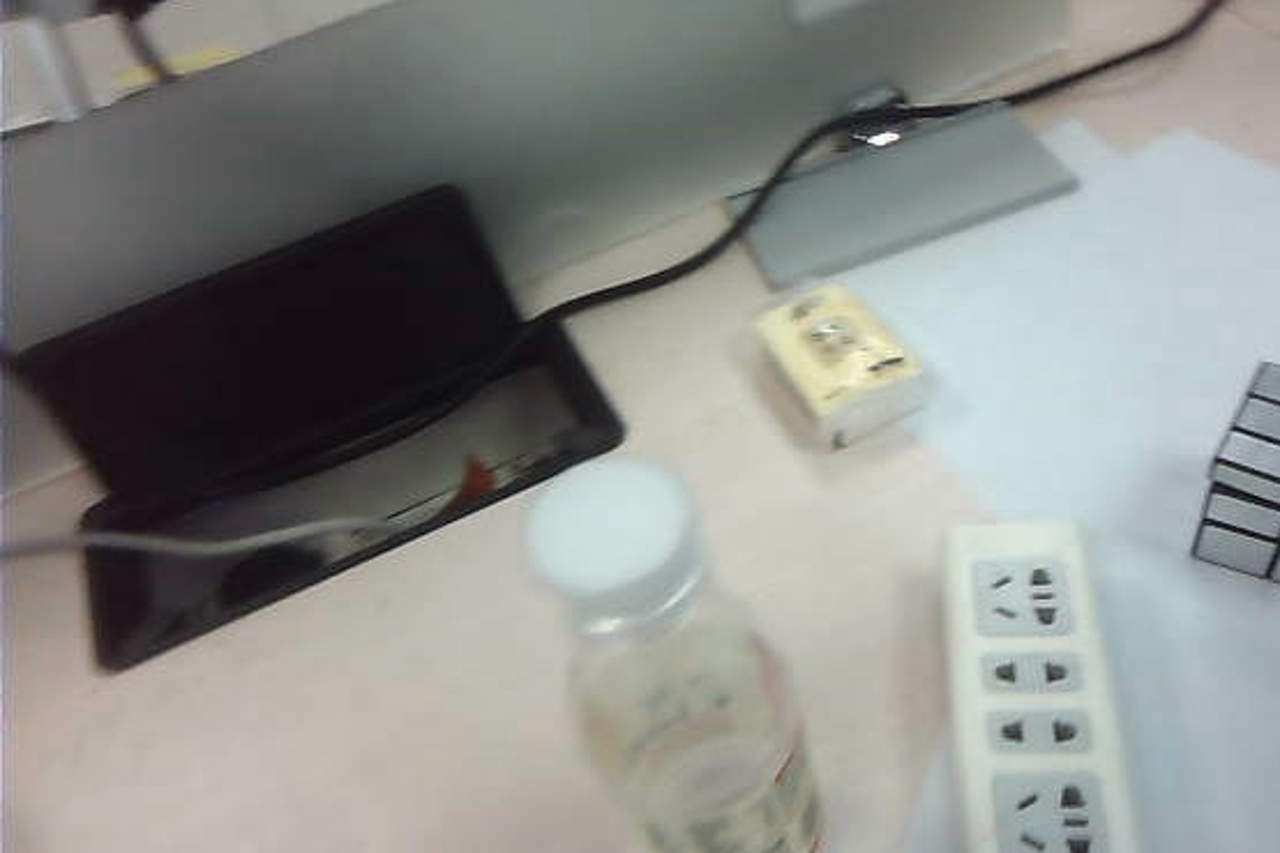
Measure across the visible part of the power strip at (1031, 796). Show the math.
Actual span: about 5.4 cm
Edge pixels: (961, 803), (1129, 788)
Span in the image = sqrt((1129 - 961)^2 + (803 - 788)^2) = 169 px
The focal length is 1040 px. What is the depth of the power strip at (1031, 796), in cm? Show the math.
Depth = focal length * actual span / span in the image = 1040 * 5.4 / 169 = 33.2 cm
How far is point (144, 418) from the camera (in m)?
0.521
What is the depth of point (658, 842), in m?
0.304
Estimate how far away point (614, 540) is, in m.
0.223
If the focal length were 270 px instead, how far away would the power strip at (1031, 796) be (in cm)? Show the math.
Depth = focal length * actual span / span in the image = 270 * 5.4 / 169 = 8.6 cm
